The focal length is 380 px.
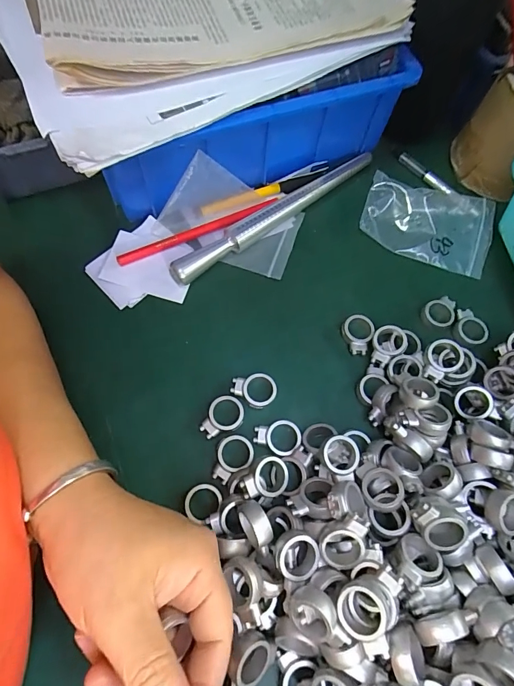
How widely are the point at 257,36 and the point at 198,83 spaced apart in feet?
0.21

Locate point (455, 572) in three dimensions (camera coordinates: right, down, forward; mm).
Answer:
(121, 140, 231)

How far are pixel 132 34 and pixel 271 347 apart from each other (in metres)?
0.27

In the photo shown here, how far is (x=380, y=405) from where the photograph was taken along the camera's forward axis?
0.28 m

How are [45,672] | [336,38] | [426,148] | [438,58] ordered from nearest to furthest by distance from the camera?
[45,672] → [336,38] → [438,58] → [426,148]

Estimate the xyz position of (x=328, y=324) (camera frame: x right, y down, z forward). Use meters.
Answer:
(0.061, -0.016, 0.323)

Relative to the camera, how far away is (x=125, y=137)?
0.27m

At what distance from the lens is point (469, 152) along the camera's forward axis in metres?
0.37

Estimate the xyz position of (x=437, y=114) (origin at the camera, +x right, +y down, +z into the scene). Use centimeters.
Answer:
(17.9, -22.8, 37.8)

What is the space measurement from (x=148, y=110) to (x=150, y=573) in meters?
0.31

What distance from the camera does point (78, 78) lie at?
0.28 metres

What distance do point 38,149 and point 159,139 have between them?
0.380 ft

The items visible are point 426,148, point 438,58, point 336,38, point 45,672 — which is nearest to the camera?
point 45,672

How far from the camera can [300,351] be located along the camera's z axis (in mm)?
311

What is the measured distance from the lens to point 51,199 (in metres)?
0.36

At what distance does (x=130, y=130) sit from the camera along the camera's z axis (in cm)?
27.8

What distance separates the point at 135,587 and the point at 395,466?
171mm

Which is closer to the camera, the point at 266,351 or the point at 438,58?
the point at 266,351

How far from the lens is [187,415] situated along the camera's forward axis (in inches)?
11.13

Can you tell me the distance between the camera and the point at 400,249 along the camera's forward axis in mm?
353

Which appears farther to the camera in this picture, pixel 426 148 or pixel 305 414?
pixel 426 148

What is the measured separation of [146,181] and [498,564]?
385 mm

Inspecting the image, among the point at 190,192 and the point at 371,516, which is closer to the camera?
the point at 371,516
